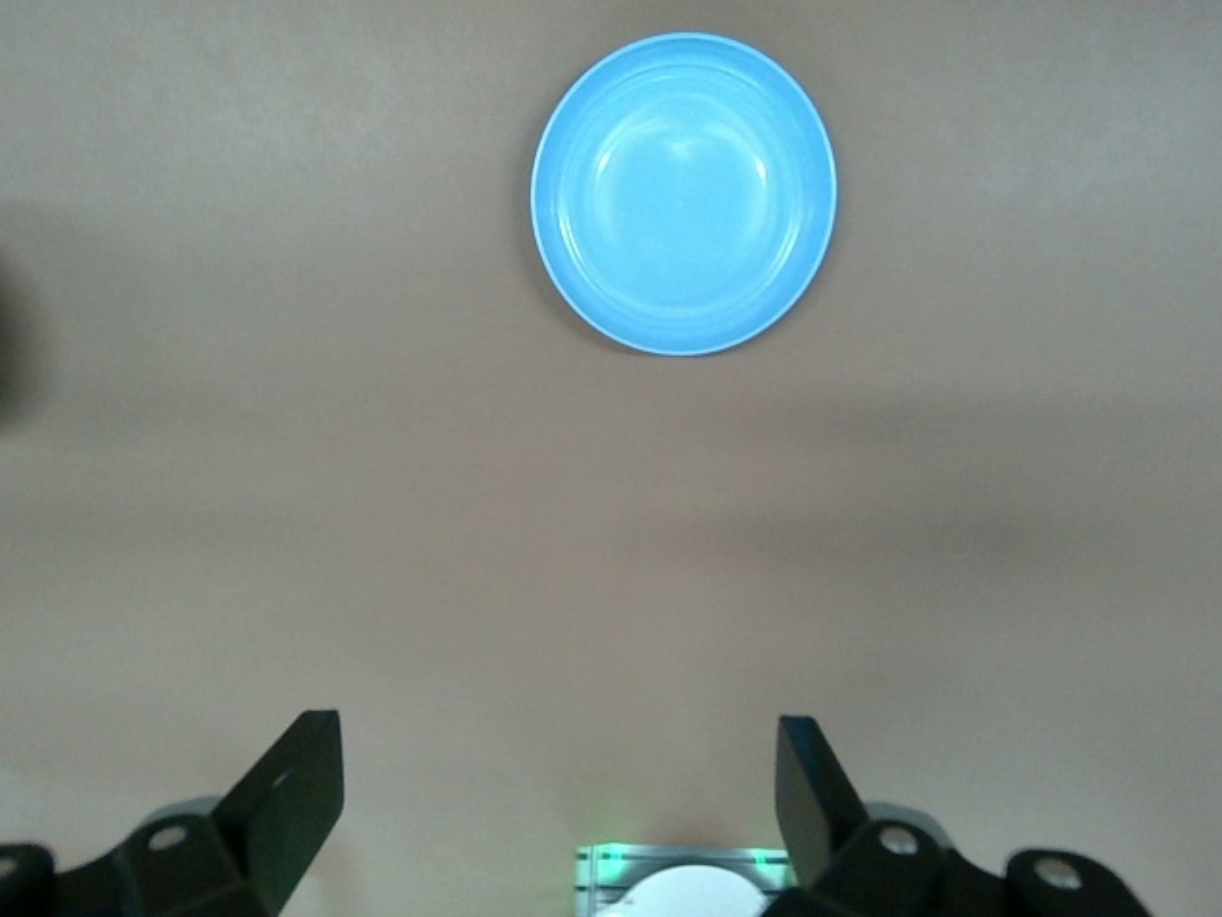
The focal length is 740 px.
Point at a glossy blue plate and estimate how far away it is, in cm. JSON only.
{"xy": [684, 176], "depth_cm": 48.7}
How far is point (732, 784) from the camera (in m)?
0.628
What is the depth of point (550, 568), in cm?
57.4
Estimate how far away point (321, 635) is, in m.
0.592
